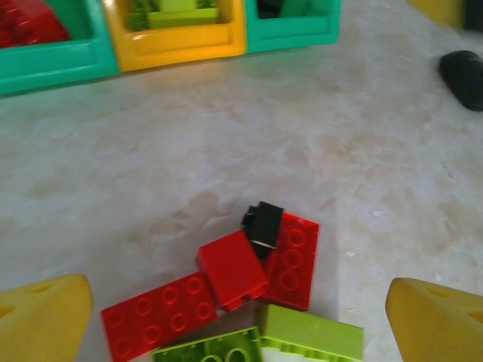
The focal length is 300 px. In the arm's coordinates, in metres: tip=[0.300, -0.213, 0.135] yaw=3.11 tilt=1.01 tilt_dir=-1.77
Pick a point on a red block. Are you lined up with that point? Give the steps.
Red block: at (231, 269)
Going straight down, the gripper lands at: (197, 322)
Error right in the image: about 0.018 m
Error up in the image: about 0.030 m
Image right, in the arm's axes = (cos(yaw), sin(yaw)) = (cos(3.11), sin(3.11)) = (-1.000, 0.032)
Image up, in the arm's axes = (-sin(yaw), cos(yaw)) = (-0.032, -1.000)
Move = error right * image right + error up * image up = 0.018 * (-1.000, 0.032) + 0.030 * (-0.032, -1.000) = (-0.019, -0.029) m
Target = tip + move = (0.300, -0.213) + (-0.019, -0.029) = (0.281, -0.242) m
Distance to move = sqrt((-0.019)^2 + (-0.029)^2) = 0.035 m
Lined up (within 0.02 m)? 0.035 >= 0.02, so no
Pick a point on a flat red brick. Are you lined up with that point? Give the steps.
Flat red brick: at (155, 317)
Going straight down, the gripper lands at: (197, 322)
Error right in the image: about -0.025 m
Error up in the image: about 0.001 m
Image right, in the arm's axes = (cos(yaw), sin(yaw)) = (cos(3.11), sin(3.11)) = (-1.000, 0.032)
Image up, in the arm's axes = (-sin(yaw), cos(yaw)) = (-0.032, -1.000)
Move = error right * image right + error up * image up = -0.025 * (-1.000, 0.032) + 0.001 * (-0.032, -1.000) = (0.025, -0.002) m
Target = tip + move = (0.300, -0.213) + (0.025, -0.002) = (0.325, -0.215) m
Distance to move = sqrt(0.025^2 + (-0.002)^2) = 0.025 m
Lined up (within 0.02 m)? 0.025 >= 0.02, so no
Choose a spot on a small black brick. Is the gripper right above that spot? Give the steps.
Small black brick: at (264, 223)
Going straight down, the gripper lands at: (197, 322)
Error right in the image: about 0.040 m
Error up in the image: about 0.062 m
Image right, in the arm's axes = (cos(yaw), sin(yaw)) = (cos(3.11), sin(3.11)) = (-1.000, 0.032)
Image up, in the arm's axes = (-sin(yaw), cos(yaw)) = (-0.032, -1.000)
Move = error right * image right + error up * image up = 0.040 * (-1.000, 0.032) + 0.062 * (-0.032, -1.000) = (-0.042, -0.061) m
Target = tip + move = (0.300, -0.213) + (-0.042, -0.061) = (0.258, -0.274) m
Distance to move = sqrt((-0.042)^2 + (-0.061)^2) = 0.074 m
Lined up (within 0.02 m)? 0.074 >= 0.02, so no
